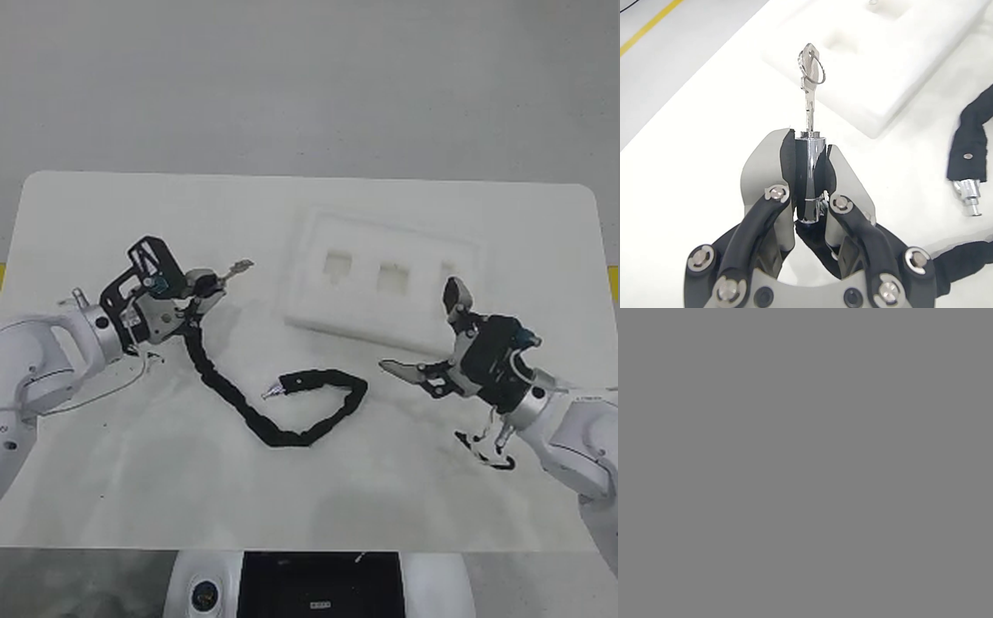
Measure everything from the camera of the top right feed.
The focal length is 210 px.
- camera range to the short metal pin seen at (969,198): 194 mm
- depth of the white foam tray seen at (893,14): 273 mm
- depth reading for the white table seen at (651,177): 247 mm
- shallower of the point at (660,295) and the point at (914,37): the point at (660,295)
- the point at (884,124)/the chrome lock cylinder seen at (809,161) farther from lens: the point at (884,124)
